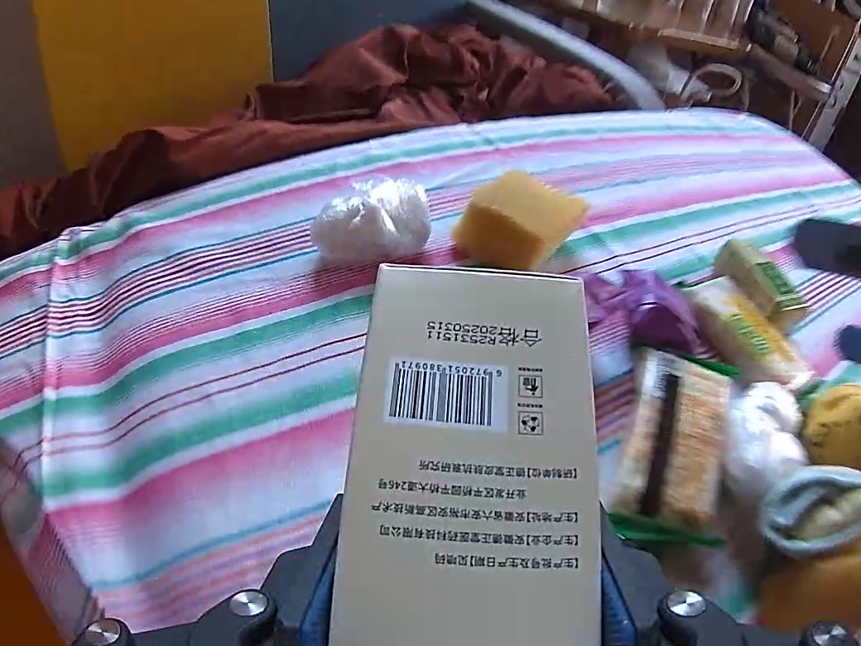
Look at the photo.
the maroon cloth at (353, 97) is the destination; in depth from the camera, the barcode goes farther
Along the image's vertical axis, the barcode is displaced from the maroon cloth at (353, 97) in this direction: down.
